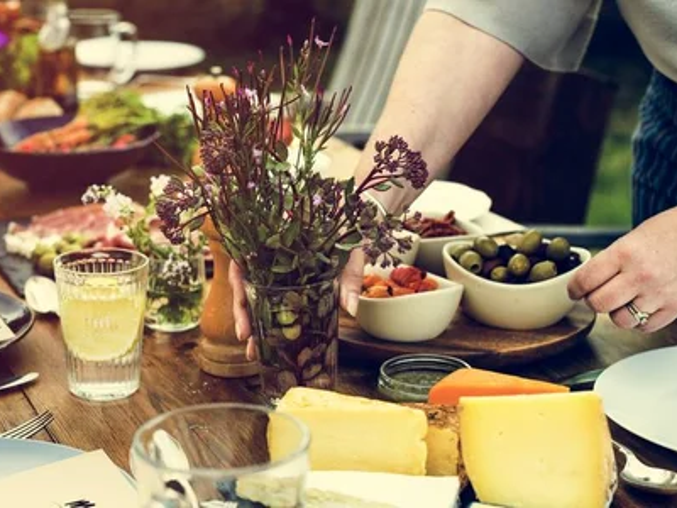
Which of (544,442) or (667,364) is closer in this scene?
(544,442)

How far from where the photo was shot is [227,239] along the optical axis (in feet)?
4.23

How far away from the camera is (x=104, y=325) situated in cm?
142

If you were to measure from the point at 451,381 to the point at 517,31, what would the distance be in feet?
2.49

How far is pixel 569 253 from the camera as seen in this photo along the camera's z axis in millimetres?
1641

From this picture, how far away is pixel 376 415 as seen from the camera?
112 centimetres

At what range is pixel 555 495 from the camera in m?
1.10

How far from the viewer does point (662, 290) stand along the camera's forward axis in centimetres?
145

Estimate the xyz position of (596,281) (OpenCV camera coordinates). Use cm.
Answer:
(29, 3, 146)

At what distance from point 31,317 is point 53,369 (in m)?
0.12

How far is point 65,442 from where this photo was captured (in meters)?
1.30

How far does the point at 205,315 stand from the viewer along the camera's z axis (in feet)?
4.98

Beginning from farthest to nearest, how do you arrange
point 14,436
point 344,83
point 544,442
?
point 344,83 > point 14,436 > point 544,442

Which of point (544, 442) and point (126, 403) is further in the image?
point (126, 403)

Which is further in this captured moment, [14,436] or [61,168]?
[61,168]

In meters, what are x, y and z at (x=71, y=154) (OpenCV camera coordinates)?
(-0.47, -0.18, 2.25)

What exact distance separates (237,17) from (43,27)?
4.84 metres

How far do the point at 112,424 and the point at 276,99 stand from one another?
4.82 ft

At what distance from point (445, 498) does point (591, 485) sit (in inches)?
5.0

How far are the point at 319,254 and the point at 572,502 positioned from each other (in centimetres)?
35

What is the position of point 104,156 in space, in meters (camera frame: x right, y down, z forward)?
(-0.42, -0.18, 2.29)

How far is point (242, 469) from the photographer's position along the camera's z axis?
778 millimetres

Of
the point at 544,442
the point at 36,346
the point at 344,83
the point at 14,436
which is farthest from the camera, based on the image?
the point at 344,83
